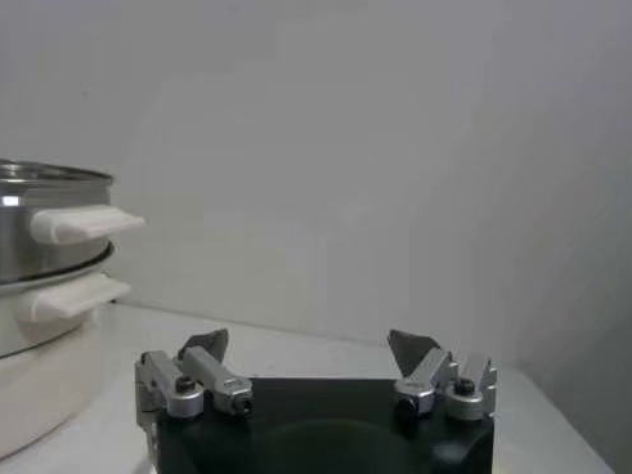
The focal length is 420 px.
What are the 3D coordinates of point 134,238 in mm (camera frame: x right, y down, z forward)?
(-289, 3, 652)

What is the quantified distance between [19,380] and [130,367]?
0.180 metres

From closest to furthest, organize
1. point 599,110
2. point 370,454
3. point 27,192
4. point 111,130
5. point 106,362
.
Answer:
point 370,454 < point 27,192 < point 106,362 < point 599,110 < point 111,130

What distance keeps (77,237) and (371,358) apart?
1.389 feet

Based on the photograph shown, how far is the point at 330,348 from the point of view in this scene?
605mm

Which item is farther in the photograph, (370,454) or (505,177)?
(505,177)

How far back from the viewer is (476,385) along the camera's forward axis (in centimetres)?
15.5

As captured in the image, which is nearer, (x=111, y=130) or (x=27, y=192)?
(x=27, y=192)

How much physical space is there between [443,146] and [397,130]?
65mm

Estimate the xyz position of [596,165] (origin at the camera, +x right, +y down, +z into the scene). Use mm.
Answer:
(360, -92, 562)

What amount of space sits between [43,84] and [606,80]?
2.611ft

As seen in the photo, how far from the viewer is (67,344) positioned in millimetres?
345

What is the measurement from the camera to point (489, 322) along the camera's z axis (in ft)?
2.002

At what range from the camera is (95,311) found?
409mm

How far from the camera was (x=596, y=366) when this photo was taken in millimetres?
604

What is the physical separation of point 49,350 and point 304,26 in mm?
497

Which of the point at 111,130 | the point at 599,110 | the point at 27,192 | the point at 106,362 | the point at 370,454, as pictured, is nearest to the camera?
the point at 370,454

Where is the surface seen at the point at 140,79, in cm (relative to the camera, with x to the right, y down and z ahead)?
(-26.2, -23.6, 61.4)

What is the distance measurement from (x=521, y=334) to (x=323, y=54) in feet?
1.566

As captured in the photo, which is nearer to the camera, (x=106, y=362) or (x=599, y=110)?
(x=106, y=362)

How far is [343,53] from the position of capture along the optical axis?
1.887ft

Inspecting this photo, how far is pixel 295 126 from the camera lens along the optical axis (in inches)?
23.56

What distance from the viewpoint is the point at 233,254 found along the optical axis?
637mm
